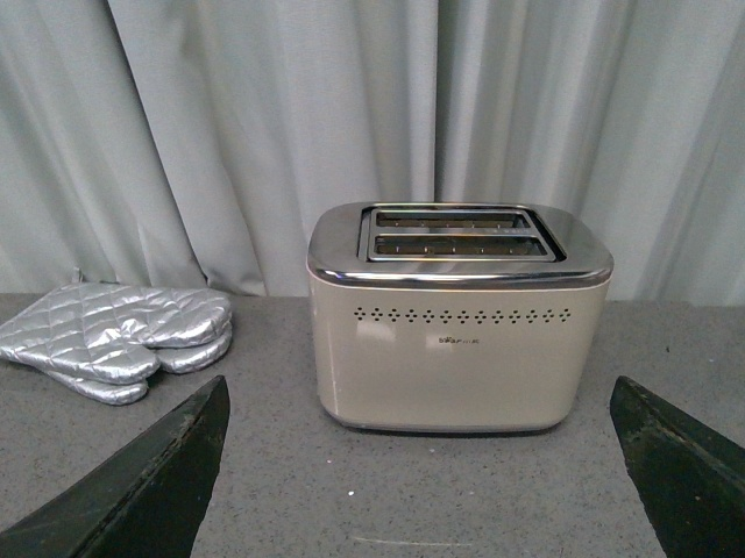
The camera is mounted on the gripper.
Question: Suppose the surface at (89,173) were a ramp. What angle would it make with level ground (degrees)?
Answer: 84

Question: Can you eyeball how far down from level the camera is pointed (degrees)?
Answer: 30

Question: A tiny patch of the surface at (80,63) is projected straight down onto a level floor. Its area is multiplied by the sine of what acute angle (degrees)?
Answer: 5

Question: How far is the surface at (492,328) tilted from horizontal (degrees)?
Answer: 89

